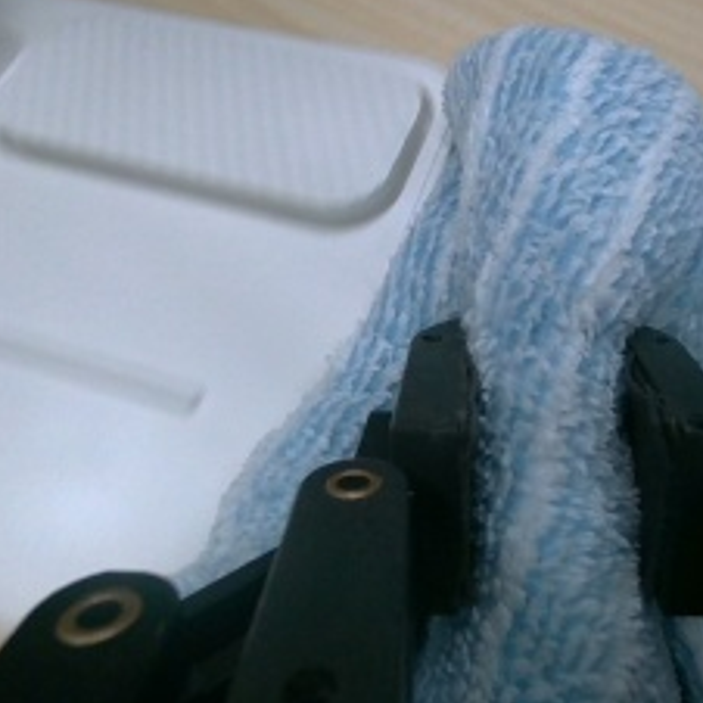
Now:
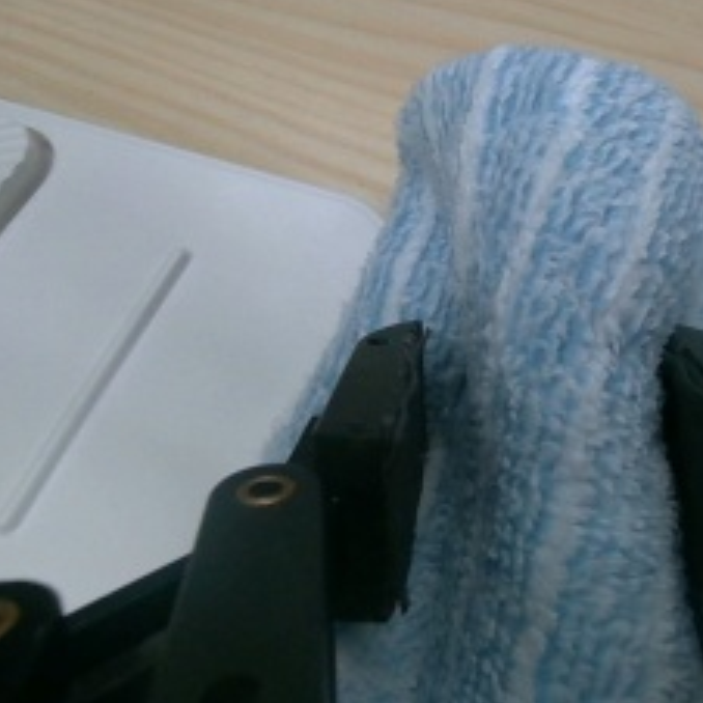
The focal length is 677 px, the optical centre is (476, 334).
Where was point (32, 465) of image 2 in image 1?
[272, 234]
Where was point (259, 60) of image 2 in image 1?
out of view
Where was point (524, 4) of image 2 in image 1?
out of view
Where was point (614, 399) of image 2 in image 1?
moved
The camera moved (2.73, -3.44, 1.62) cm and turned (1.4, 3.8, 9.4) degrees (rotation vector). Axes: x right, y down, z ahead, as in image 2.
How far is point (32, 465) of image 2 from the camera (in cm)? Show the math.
Same point in image 1: (272, 234)
Lens distortion: small
With the camera's turn undone = (272, 234) rotated by (-1.4, -3.8, -9.4) degrees = (210, 288)
Parallax in x = 210 − 32 = 178 px
Pixels from centre = 210 − 476 = -266 px
Depth = (focal length × move right − pixels from centre × move ahead) ÷ parallax = (677 × 2.73 − (-266) × 1.62) ÷ 178 = (1848.21 − (-430.92)) ÷ 178 = 2279.13 ÷ 178 = 12.8 cm
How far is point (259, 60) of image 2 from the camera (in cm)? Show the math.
Same point in image 1: out of view, so can't triangulate
Estimated depth ≈ 17.8 cm
